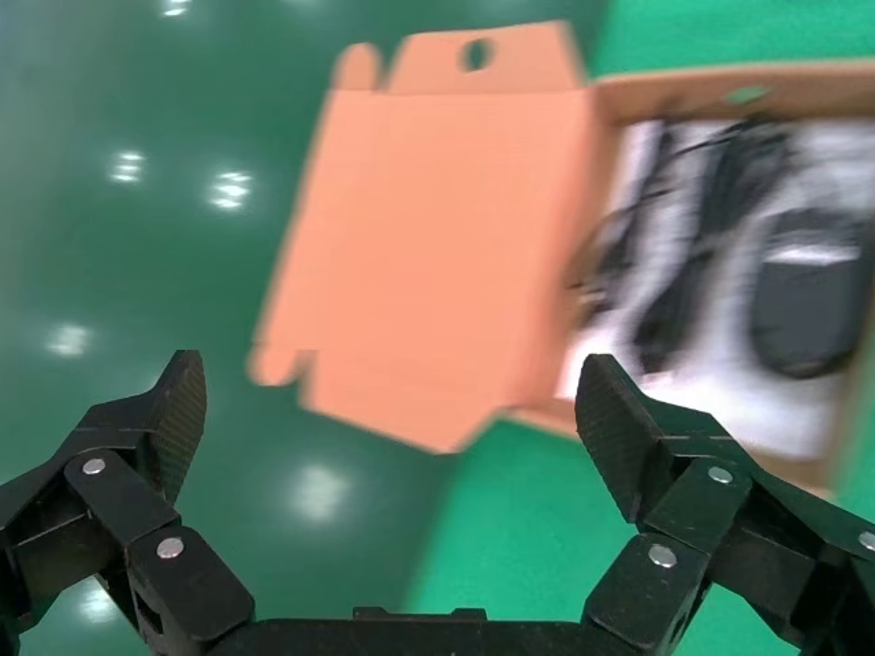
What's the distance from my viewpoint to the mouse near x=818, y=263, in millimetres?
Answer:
344
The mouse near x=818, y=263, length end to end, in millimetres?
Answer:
102
